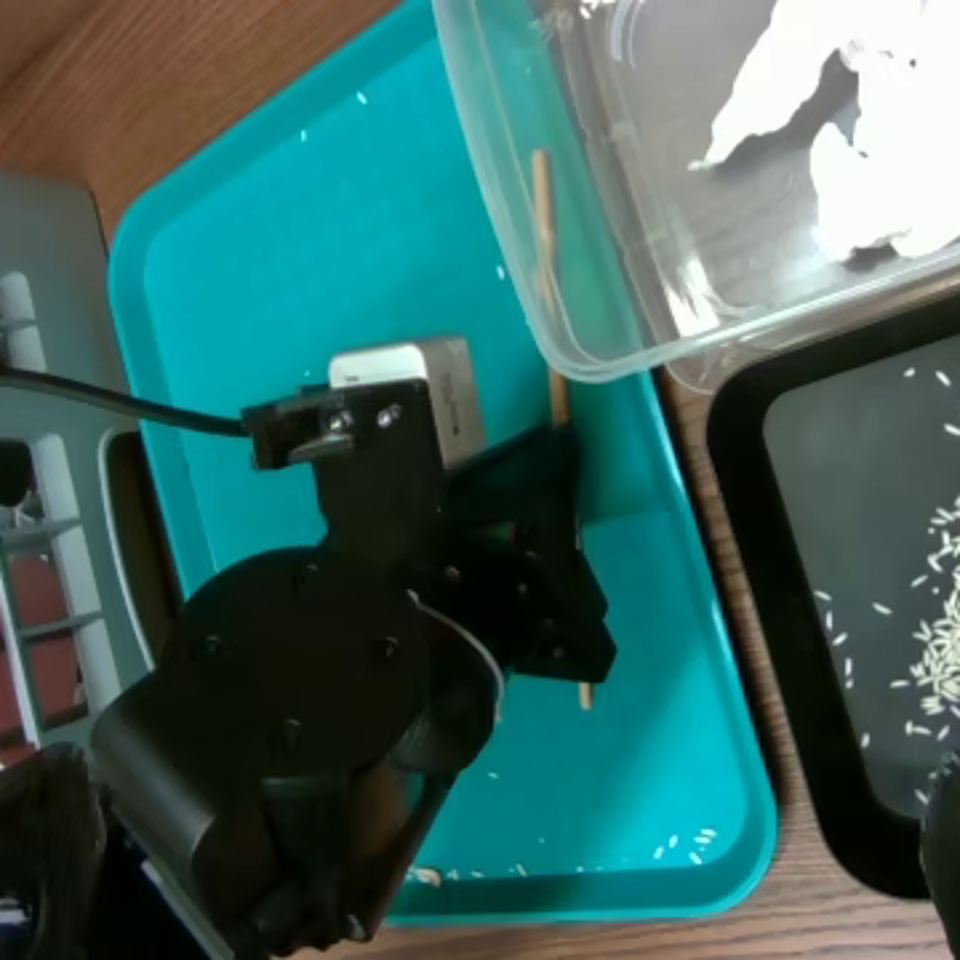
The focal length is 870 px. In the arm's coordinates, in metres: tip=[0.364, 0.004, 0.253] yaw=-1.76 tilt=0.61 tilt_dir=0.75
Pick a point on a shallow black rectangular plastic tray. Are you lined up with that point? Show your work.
Shallow black rectangular plastic tray: at (838, 457)
Going straight down, the gripper lands at: (853, 520)
Offset right in the picture ≈ -0.006 m
Offset up in the picture ≈ 0.023 m
Picture right, in the arm's axes = (cos(yaw), sin(yaw)) = (cos(-1.76), sin(-1.76)) = (-0.188, -0.982)
Picture up, in the arm's axes = (-sin(yaw), cos(yaw)) = (0.982, -0.188)
Move = offset right · picture right + offset up · picture up = -0.006 · (-0.188, -0.982) + 0.023 · (0.982, -0.188) = (0.024, 0.002) m
Target = tip + move = (0.364, 0.004) + (0.024, 0.002) = (0.388, 0.006) m
Distance to move = √(0.024² + 0.002²) = 0.024 m
Lined up (within 0.02 m)? 0.024 ≥ 0.02, so no
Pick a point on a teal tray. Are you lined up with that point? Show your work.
Teal tray: at (305, 252)
Going straight down, the gripper lands at: (853, 520)
Offset right in the picture ≈ -0.269 m
Offset up in the picture ≈ 0.119 m
Picture right, in the arm's axes = (cos(yaw), sin(yaw)) = (cos(-1.76), sin(-1.76)) = (-0.188, -0.982)
Picture up, in the arm's axes = (-sin(yaw), cos(yaw)) = (0.982, -0.188)
Move = offset right · picture right + offset up · picture up = -0.269 · (-0.188, -0.982) + 0.119 · (0.982, -0.188) = (0.167, 0.242) m
Target = tip + move = (0.364, 0.004) + (0.167, 0.242) = (0.531, 0.246) m
Distance to move = √(0.167² + 0.242²) = 0.294 m
Lined up (within 0.02 m)? 0.294 ≥ 0.02, so no
